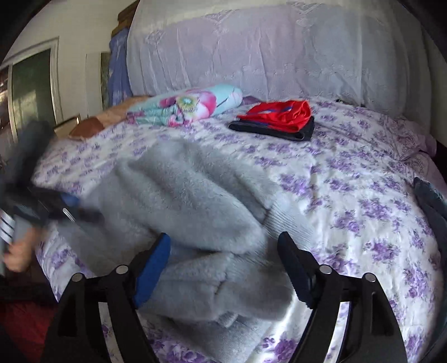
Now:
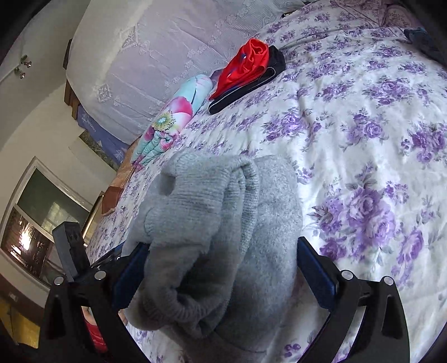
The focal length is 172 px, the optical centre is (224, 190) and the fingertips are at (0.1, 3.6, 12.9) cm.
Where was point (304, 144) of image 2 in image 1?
[306, 208]
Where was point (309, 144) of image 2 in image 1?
[309, 210]
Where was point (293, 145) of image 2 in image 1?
[299, 204]
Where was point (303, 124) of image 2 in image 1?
[309, 193]
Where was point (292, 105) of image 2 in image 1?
[306, 175]
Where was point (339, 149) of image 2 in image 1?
[328, 225]
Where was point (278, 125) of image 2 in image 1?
[292, 182]
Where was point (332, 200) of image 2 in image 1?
[314, 252]
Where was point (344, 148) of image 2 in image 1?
[331, 227]
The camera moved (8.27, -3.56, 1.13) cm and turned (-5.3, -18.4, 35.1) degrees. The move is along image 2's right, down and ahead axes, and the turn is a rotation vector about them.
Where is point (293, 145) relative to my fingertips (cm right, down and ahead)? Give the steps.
Match in image 1: (299, 204)
Lens distortion: small
Corrected for the turn = (299, 204) rotated by (5.3, 18.4, -35.1) degrees = (363, 115)
Shift in x = 363 - 293 = 70 px
Pixels from centre = 363 - 224 = 139 px
Depth = (focal length · move right - pixels from centre · move ahead) / shift = (172 · 8.27 - 139 · 1.13) / 70 = (1422.44 - 157.07) / 70 = 1265.37 / 70 = 18.1 cm
Right of the camera ≈ 7.9 cm
Down from the camera ≈ -5.1 cm
Offset = (right, down, depth) - fingertips = (7.9, -5.1, 18.1) - (0.1, 3.6, 12.9) = (7.8, -8.7, 5.2) cm
Between the fingers? no
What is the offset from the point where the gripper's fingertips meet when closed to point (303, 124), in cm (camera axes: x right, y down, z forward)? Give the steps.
Match in image 1: (309, 193)
Lens distortion: large, but it has little effect on this depth
Corrected for the turn = (309, 193) rotated by (5.3, 18.4, -35.1) degrees = (368, 94)
Shift in x = 368 - 303 = 65 px
Pixels from centre = 368 - 224 = 144 px
Depth = (focal length · move right - pixels from centre · move ahead) / shift = (172 · 8.27 - 144 · 1.13) / 65 = (1422.44 - 162.72) / 65 = 1259.72 / 65 = 19.4 cm
Right of the camera ≈ 10.2 cm
Down from the camera ≈ -8.5 cm
Offset = (right, down, depth) - fingertips = (10.2, -8.5, 19.4) - (0.1, 3.6, 12.9) = (10.1, -12.1, 6.5) cm
Between the fingers? no
